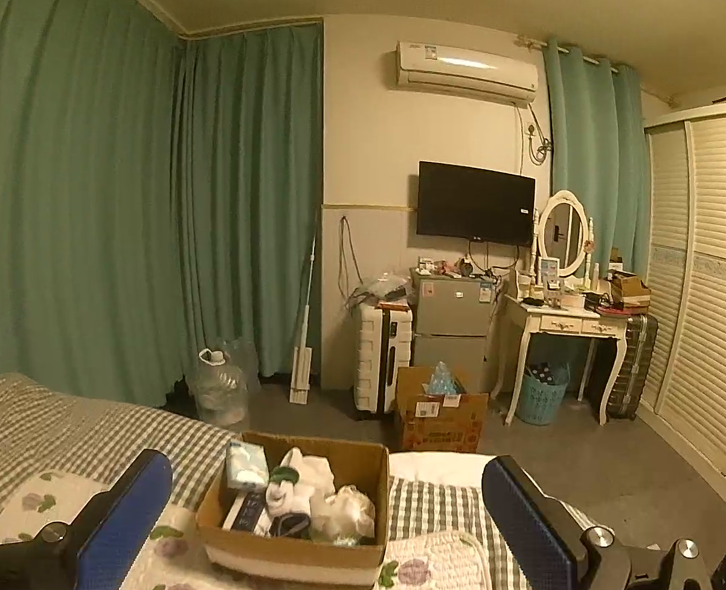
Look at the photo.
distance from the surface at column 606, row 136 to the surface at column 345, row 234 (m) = 1.950
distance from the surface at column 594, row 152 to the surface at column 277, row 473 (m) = 2.602
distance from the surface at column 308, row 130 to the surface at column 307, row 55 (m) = 0.546
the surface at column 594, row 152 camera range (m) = 2.009
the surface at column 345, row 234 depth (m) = 2.217
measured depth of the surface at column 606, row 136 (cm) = 198.7
